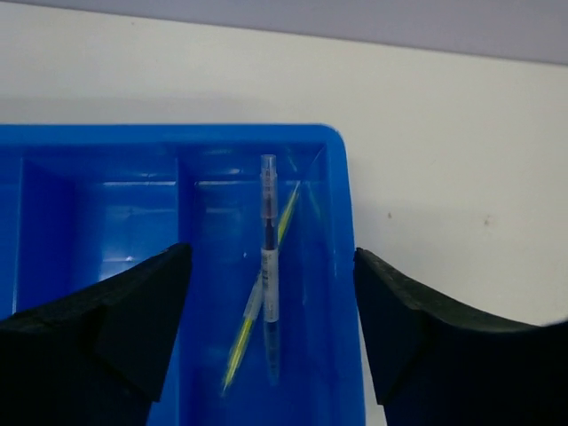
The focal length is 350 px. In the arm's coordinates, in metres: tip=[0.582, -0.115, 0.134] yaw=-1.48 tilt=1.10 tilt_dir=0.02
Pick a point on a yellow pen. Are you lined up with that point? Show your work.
Yellow pen: at (255, 297)
Where the gripper would land if it went straight down: (257, 269)
Offset right in the picture: about -0.002 m
Offset up in the picture: about -0.020 m
Picture right, in the arm's axes = (cos(yaw), sin(yaw)) = (cos(-1.48), sin(-1.48)) = (0.091, -0.996)
Picture up, in the arm's axes = (-sin(yaw), cos(yaw)) = (0.996, 0.091)
Move = offset right * picture right + offset up * picture up = -0.002 * (0.091, -0.996) + (-0.020) * (0.996, 0.091) = (-0.020, 0.000) m
New position = tip + move = (0.582, -0.115) + (-0.020, 0.000) = (0.562, -0.115) m
Distance to move = sqrt((-0.020)^2 + 0.000^2) = 0.02000 m
Lined up (within 0.02 m)? 0.02000 >= 0.02, so no
